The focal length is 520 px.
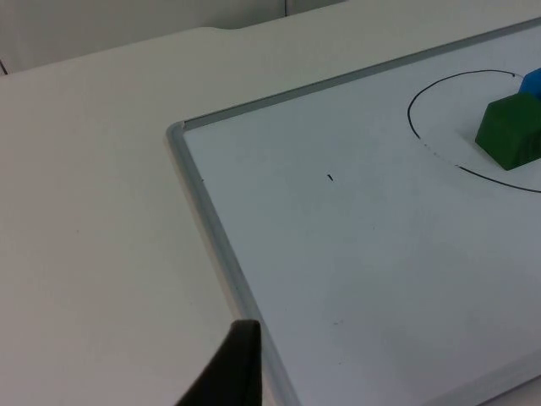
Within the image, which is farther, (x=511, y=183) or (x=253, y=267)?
(x=511, y=183)

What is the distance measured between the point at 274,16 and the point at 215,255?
46.0 cm

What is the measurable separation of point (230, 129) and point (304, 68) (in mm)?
145

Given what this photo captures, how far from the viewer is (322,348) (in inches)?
15.84

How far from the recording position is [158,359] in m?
0.404

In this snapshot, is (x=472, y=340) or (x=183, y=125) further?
(x=183, y=125)

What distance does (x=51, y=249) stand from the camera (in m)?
0.482

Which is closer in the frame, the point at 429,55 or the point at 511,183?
the point at 511,183

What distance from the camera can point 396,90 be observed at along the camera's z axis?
0.610 meters

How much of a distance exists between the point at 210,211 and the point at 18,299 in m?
0.183

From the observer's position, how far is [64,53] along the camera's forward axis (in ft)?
2.298

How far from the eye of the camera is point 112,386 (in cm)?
39.1

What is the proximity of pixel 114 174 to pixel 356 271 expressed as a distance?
0.272m

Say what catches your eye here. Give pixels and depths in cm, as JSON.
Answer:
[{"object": "green cube", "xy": [511, 130], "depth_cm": 49.0}]

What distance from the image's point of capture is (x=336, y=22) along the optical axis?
72.5 centimetres

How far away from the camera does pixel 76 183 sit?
0.536 m

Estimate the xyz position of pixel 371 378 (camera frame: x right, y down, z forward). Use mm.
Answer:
(72, 123, 386)

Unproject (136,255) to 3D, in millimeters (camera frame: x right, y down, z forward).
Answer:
(-125, 40, 472)
